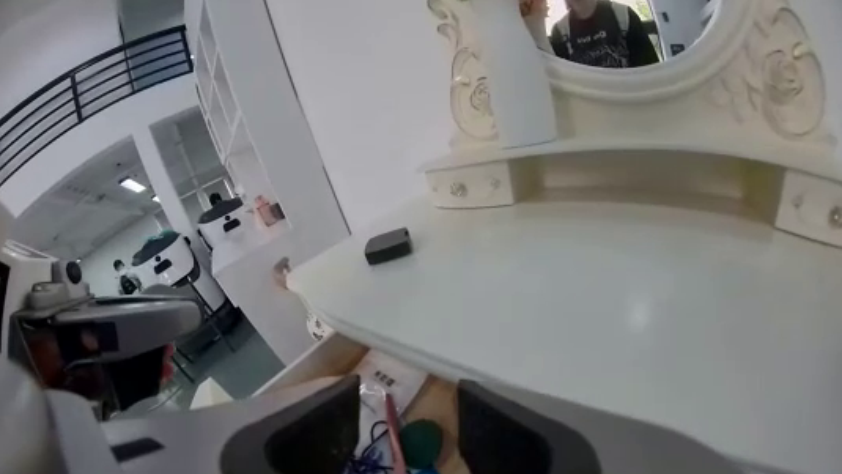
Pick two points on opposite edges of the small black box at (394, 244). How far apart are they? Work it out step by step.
True span ~ 6.4 cm
Edge pixels: (365, 253), (411, 240)
Apparent span = sqrt((411 - 365)**2 + (253 - 240)**2) = 48 px
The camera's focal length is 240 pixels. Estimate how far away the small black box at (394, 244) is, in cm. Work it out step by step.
Depth = focal length * true span / apparent span = 240 * 6.4 / 48 = 32.0 cm
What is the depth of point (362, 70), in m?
0.546
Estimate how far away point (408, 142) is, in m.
0.595
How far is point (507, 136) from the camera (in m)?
0.321
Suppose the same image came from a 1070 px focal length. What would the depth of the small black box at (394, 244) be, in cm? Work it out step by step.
Depth = focal length * true span / apparent span = 1070 * 6.4 / 48 = 142.7 cm
